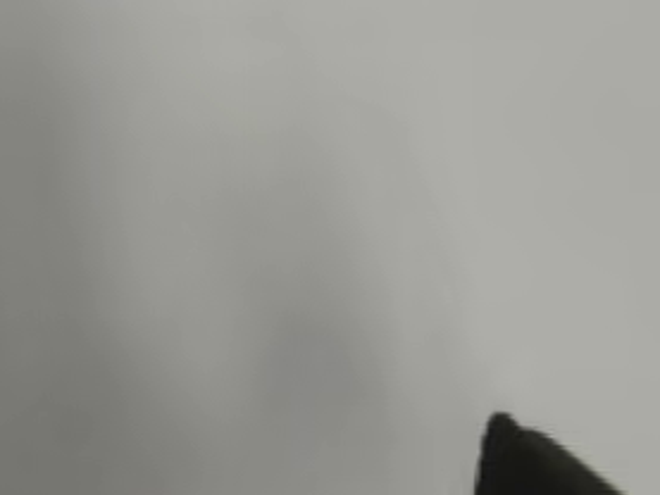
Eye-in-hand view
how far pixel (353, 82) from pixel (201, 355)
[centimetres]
5.4cm
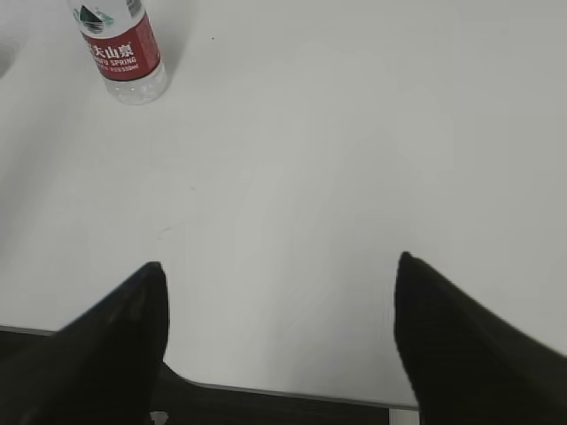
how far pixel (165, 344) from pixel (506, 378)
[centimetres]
8.5cm
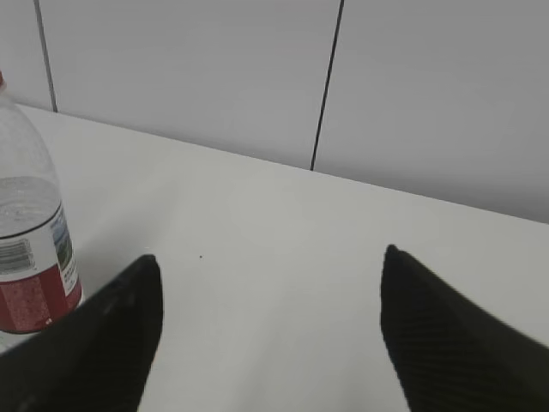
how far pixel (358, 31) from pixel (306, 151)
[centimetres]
17.2cm
